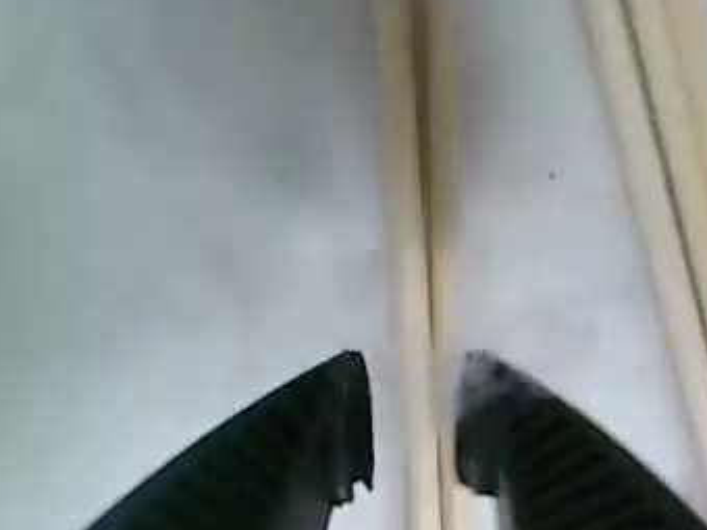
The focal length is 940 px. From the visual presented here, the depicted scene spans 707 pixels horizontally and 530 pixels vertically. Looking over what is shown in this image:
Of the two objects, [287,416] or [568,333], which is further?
[568,333]

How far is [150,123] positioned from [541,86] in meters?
0.07

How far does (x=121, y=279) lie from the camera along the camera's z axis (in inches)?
6.37

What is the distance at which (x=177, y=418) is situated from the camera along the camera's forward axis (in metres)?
0.17

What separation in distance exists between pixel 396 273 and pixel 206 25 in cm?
5.2

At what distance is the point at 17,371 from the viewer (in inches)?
6.45

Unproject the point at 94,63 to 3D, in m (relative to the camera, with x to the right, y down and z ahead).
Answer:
(-0.042, -0.033, 0.155)

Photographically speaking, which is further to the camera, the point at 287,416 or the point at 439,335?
the point at 439,335

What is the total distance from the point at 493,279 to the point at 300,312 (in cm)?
3.4

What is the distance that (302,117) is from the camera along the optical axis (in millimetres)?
158

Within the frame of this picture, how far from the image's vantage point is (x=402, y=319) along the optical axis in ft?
0.54

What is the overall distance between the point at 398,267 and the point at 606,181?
39 millimetres

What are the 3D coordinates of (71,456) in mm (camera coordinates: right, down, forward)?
(-48, 33, 167)

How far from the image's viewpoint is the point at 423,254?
0.16 metres

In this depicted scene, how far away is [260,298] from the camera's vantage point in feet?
0.54

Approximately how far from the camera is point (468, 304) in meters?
0.17

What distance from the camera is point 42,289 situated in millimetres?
162

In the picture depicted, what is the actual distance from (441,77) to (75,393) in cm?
8.3

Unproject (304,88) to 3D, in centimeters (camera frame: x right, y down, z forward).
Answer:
(-0.8, -3.0, 15.7)

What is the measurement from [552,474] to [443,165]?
0.07 m
